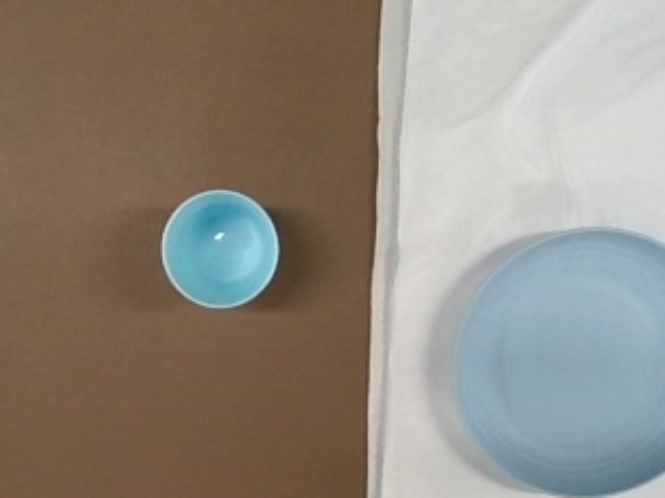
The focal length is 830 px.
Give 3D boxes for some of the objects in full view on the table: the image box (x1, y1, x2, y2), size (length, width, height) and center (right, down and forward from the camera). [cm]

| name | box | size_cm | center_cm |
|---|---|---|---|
| light blue cup | [163, 190, 280, 308] | [8.2, 8.1, 2.8] | [-8.2, -0.1, 61.1] |

